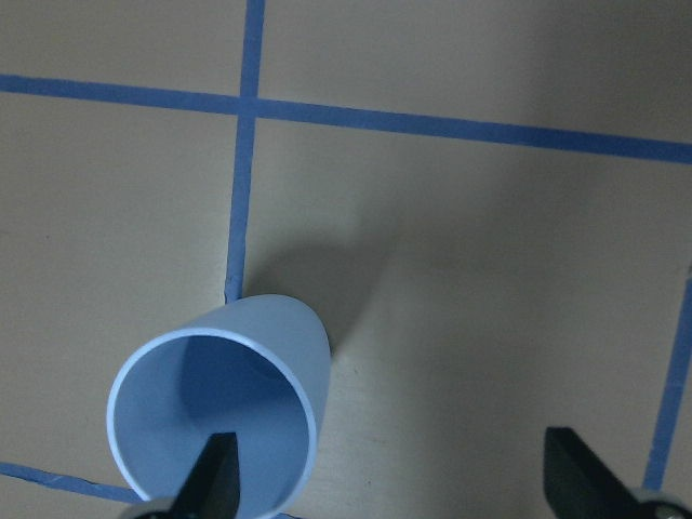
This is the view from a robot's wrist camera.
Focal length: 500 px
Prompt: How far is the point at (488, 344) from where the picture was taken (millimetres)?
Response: 245mm

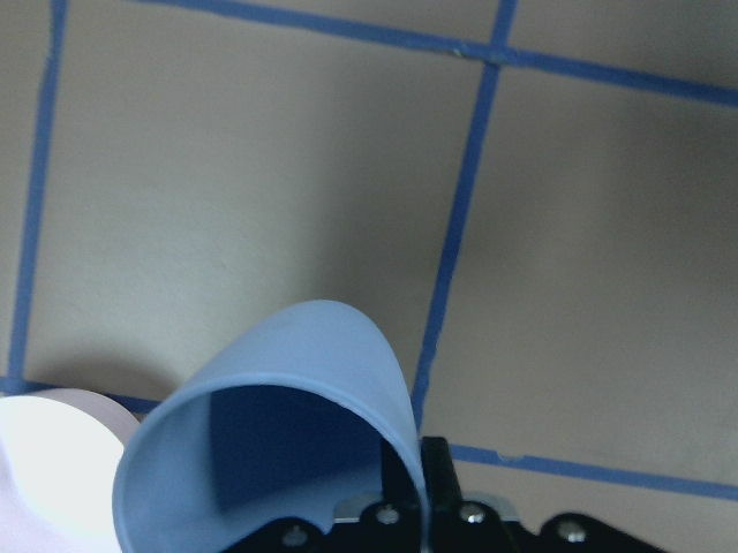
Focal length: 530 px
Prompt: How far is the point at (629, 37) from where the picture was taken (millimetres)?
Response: 272mm

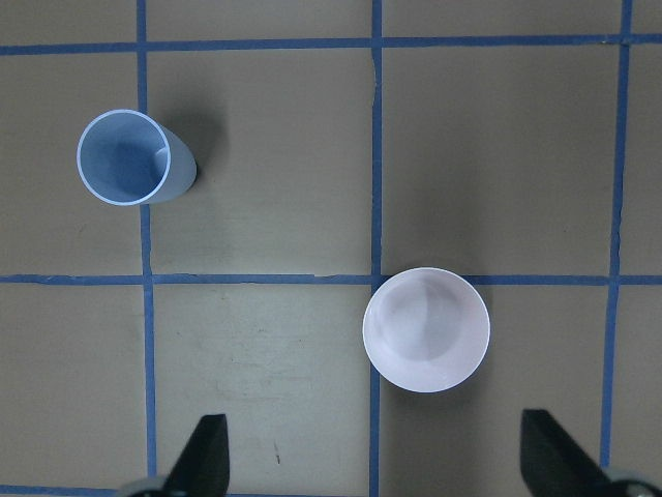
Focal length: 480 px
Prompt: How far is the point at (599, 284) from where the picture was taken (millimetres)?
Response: 483mm

